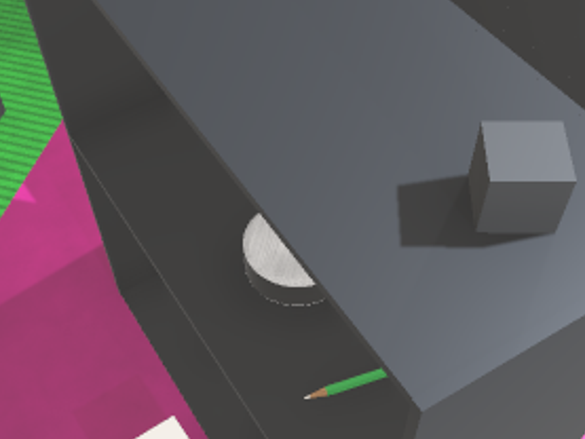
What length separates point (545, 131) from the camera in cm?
34.1

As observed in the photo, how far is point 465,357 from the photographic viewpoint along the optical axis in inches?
12.34

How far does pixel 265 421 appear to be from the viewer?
58.3 cm

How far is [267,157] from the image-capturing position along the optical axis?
37.9cm

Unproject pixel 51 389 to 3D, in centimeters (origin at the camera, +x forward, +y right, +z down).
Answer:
(89.9, -27.0, 19.1)

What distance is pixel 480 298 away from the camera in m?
0.330

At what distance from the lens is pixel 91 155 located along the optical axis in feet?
2.452

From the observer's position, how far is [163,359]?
3.004ft

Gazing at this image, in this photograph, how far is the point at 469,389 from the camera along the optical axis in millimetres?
311

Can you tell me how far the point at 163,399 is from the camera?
89.1cm

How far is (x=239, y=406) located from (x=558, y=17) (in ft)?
1.675

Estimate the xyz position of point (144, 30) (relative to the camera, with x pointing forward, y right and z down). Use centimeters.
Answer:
(43.6, -7.8, -9.9)

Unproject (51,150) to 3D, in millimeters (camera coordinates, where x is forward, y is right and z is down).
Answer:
(1128, -334, -94)
